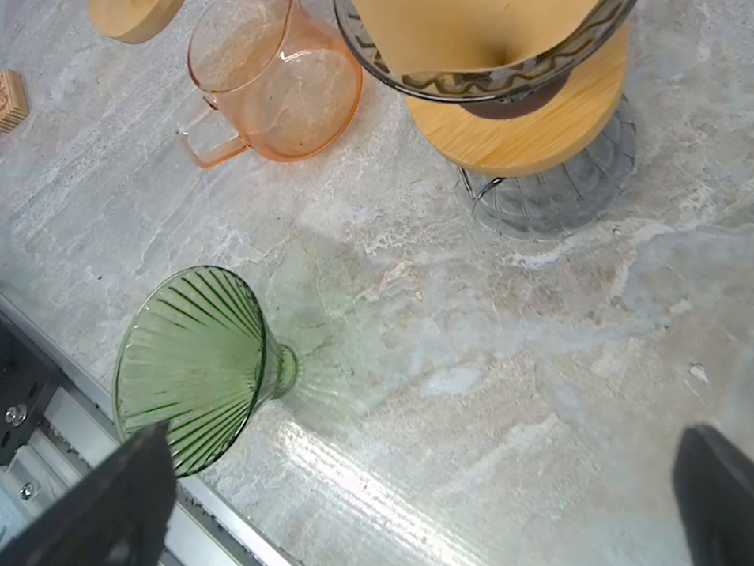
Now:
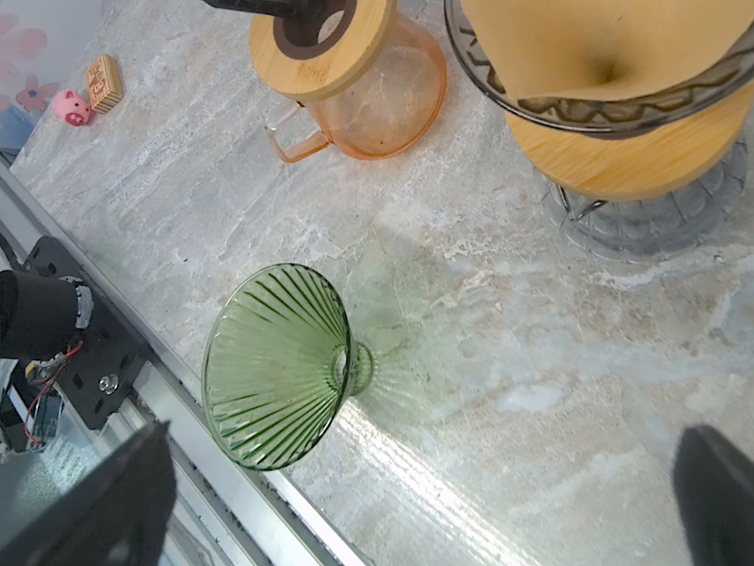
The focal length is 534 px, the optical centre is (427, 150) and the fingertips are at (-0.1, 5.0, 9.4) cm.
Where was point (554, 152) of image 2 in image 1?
[452, 134]
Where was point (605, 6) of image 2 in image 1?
out of view
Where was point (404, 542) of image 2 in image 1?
[332, 539]
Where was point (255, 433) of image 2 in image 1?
[173, 442]
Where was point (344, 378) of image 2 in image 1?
[260, 377]
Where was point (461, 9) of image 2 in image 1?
out of view
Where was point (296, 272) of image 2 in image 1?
[210, 273]
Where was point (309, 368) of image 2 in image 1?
[232, 374]
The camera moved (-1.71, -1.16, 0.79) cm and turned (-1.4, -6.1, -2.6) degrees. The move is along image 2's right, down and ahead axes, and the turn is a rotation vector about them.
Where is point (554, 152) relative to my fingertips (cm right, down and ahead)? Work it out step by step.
Match in image 1: (452, 134)
Lens distortion: small
Corrected for the turn = (452, 134) rotated by (1.4, 6.1, 2.6) degrees = (511, 123)
Parallax in x = 511 - 554 = -43 px
Pixels from centre = 511 - 427 = 84 px
Depth = (focal length * move right - pixels from centre * move ahead) / parallax = (534 * (-1.71) - 84 * 0.79) / (-43) = (-913.14 - 66.36) / (-43) = -979.5 / (-43) = 22.8 cm
Right of the camera = (x - centre x) * depth / focal length = (554 - 427) * 22.8 / 534 = 5.4 cm
Down from the camera = (y - centre y) * depth / focal length = (152 - 150) * 22.8 / 534 = 0.1 cm
From the fingertips = (right, down, depth) - fingertips = (5.4, 0.1, 22.8) - (-0.1, 5.0, 9.4) = (5.5, -4.9, 13.4) cm
Would the fingertips close on that exact spot? no
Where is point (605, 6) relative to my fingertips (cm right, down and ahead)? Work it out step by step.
Match in image 1: out of view, so can't triangulate
Estimated depth: about 21.5 cm
Right of the camera: about 7.2 cm
Down from the camera: about -5.5 cm
From the fingertips = (right, down, depth) - fingertips = (7.2, -5.5, 21.5) - (-0.1, 5.0, 9.4) = (7.3, -10.5, 12.1) cm
Would the fingertips close on that exact spot? no
